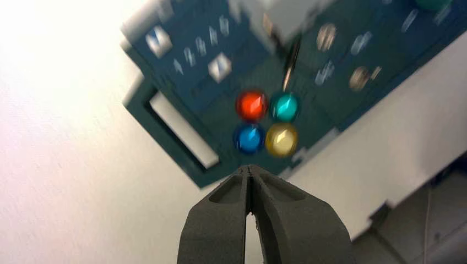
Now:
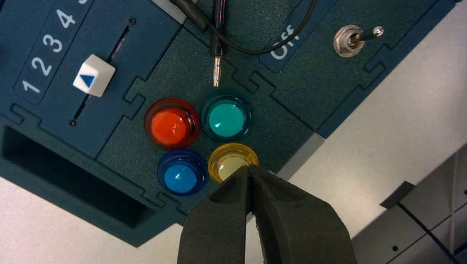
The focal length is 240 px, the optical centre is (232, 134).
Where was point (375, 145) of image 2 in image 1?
[366, 165]
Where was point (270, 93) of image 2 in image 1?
[313, 97]
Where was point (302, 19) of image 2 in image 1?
[337, 60]
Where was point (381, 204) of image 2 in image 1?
[368, 216]
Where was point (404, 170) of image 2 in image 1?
[386, 189]
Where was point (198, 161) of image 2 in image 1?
[261, 131]
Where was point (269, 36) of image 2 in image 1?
[318, 65]
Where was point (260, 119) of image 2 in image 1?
[304, 112]
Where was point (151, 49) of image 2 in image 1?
[253, 59]
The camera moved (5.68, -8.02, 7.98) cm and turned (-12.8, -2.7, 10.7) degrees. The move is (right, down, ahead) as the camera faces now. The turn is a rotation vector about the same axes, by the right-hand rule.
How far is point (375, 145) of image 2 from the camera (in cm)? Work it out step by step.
In image 1: (366, 165)
Lens distortion: small
Corrected for the turn = (366, 165) rotated by (12.8, 2.7, -10.7) degrees = (381, 84)
Disparity in y = 84 - 145 = -61 px
Pixels from centre = 84 - 134 = -50 px
Depth = (focal length * move down - pixels from centre * move ahead) / disparity = (240 * (-8.02) - (-50) * 7.98) / (-61) = (-1924.8 - (-399)) / (-61) = -1525.8 / (-61) = 25.0 cm
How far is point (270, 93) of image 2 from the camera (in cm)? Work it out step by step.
In image 1: (313, 97)
Lens distortion: small
Corrected for the turn = (313, 97) rotated by (12.8, 2.7, -10.7) degrees = (318, 21)
Disparity in y = 21 - 93 = -72 px
Pixels from centre = 21 - 134 = -113 px
Depth = (focal length * move down - pixels from centre * move ahead) / disparity = (240 * (-8.02) - (-113) * 7.98) / (-72) = (-1924.8 - (-901.74)) / (-72) = -1023.06 / (-72) = 14.2 cm
